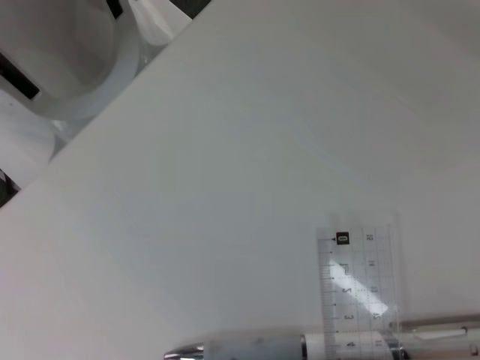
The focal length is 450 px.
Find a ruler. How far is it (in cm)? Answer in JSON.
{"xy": [355, 256], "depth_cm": 19.0}
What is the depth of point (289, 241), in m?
0.194
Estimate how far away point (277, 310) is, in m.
0.188
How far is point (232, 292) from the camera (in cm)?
19.0
